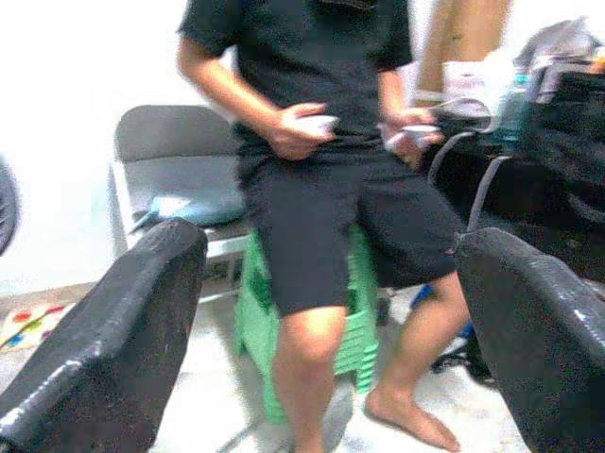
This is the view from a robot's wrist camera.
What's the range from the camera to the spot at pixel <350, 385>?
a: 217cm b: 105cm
b
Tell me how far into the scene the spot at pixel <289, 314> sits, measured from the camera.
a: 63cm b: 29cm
a
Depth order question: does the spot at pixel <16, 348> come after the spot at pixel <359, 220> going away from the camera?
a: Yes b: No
a
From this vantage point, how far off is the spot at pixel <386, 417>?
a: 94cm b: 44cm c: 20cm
a
